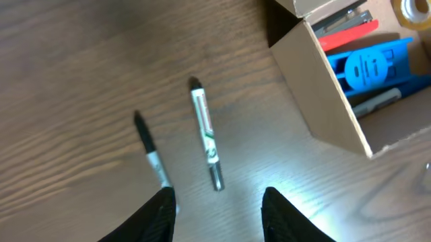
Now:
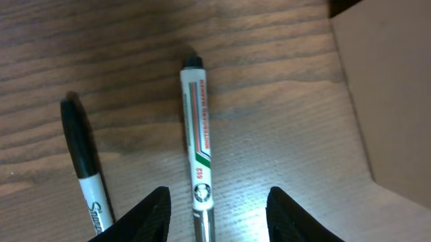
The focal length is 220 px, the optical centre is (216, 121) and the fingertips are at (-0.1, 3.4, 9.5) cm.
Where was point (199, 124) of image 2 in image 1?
[204, 117]
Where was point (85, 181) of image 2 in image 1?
[151, 154]
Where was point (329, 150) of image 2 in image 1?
[283, 122]
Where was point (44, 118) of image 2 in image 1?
[125, 125]
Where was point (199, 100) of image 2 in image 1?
[202, 104]
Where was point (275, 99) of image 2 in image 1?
[246, 97]
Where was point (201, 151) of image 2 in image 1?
[207, 130]
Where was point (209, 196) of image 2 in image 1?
[216, 154]
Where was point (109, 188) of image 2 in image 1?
[162, 158]
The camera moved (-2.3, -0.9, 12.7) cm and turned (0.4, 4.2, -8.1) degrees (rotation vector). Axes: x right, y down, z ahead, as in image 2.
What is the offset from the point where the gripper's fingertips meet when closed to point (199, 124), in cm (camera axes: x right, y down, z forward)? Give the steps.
Same point in image 1: (204, 117)
Lens distortion: small
Corrected for the turn = (204, 117) rotated by (-0.4, -4.2, 8.1) degrees = (188, 116)
Disparity in x = 188 − 199 = -11 px
Pixels from centre = 188 − 216 = -28 px
Depth = (focal length × move right − pixels from centre × move ahead) ÷ disparity = (220 × (-2.3) − (-28) × 12.7) ÷ (-11) = (-506 − (-355.6)) ÷ (-11) = -150.4 ÷ (-11) = 13.7 cm
Right of the camera = (x − centre x) × depth ÷ focal length = (199 − 216) × 13.7 ÷ 220 = -1.1 cm
Down from the camera = (y − centre y) × depth ÷ focal length = (124 − 121) × 13.7 ÷ 220 = 0.2 cm
Offset = (right, down, depth) − fingertips = (-1.1, 0.2, 13.7) − (-0.1, 3.4, 9.5) = (-1.0, -3.2, 4.2) cm
If I closed now, would that point be between the fingertips? no
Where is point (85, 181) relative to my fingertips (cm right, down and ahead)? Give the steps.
Same point in image 1: (151, 154)
Lens distortion: small
Corrected for the turn = (151, 154) rotated by (-0.4, -4.2, 8.1) degrees = (129, 146)
Disparity in x = 129 − 85 = 44 px
Pixels from centre = 129 − 216 = -87 px
Depth = (focal length × move right − pixels from centre × move ahead) ÷ disparity = (220 × (-2.3) − (-87) × 12.7) ÷ 44 = (-506 − (-1104.9)) ÷ 44 = 598.9 ÷ 44 = 13.6 cm
Right of the camera ≈ -8.3 cm
Down from the camera ≈ 3.7 cm
Offset = (right, down, depth) − fingertips = (-8.3, 3.7, 13.6) − (-0.1, 3.4, 9.5) = (-8.2, 0.3, 4.1) cm
If I closed now, would that point be between the fingertips? no
